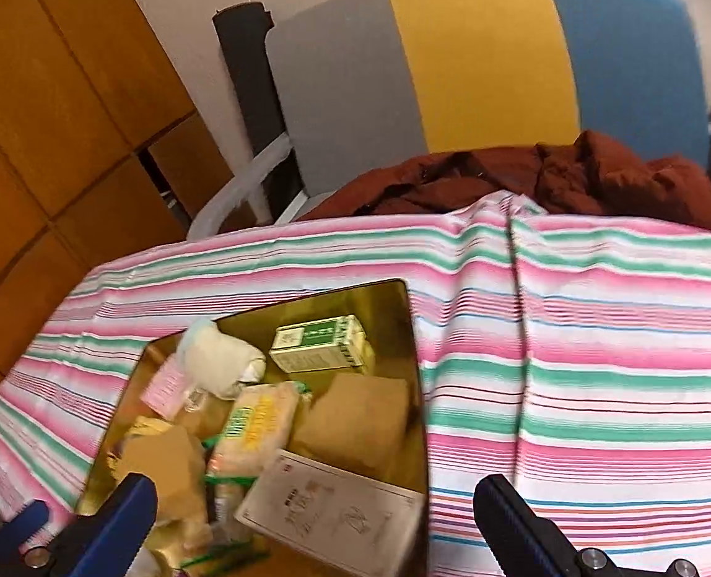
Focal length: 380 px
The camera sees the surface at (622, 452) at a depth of 7.6 inches.
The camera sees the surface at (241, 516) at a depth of 6.9 inches.
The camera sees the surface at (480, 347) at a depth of 11.2 inches.
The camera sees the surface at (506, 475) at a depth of 8.0 inches.
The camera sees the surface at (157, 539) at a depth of 8.8 inches.
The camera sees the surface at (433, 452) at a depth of 9.1 inches.
